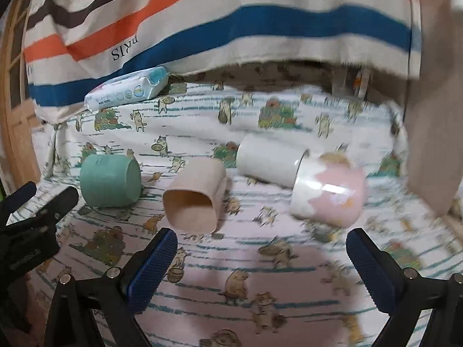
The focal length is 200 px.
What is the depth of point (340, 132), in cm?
40.2
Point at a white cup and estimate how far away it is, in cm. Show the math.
Location: (268, 160)
Endpoints: (264, 180), (276, 139)
Apparent size = sqrt((276 - 264)**2 + (180 - 139)**2) = 43 px
Real size ~ 7.4 cm
Distance = focal length * real size / apparent size = 200 * 7.4 / 43 = 34.4 cm
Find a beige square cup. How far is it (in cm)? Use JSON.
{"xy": [193, 198], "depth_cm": 29.1}
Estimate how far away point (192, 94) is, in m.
0.390
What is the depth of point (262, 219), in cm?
28.0
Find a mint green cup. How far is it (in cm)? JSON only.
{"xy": [110, 179], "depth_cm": 23.8}
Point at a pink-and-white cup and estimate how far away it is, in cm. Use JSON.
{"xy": [327, 192], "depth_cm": 23.2}
